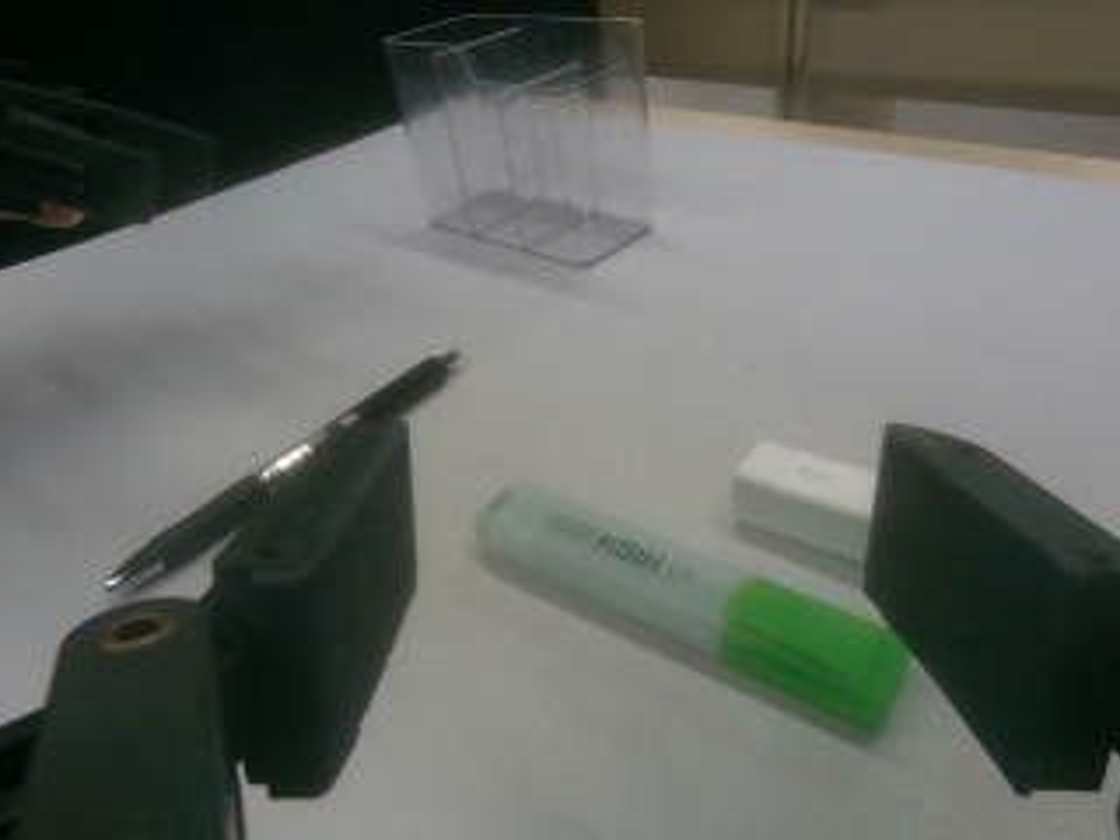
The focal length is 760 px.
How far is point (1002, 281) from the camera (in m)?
0.32
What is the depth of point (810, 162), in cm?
45.4
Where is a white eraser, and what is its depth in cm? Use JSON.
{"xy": [803, 495], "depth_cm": 20.6}
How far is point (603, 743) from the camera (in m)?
0.18
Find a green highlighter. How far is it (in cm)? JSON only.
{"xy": [691, 607], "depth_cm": 18.9}
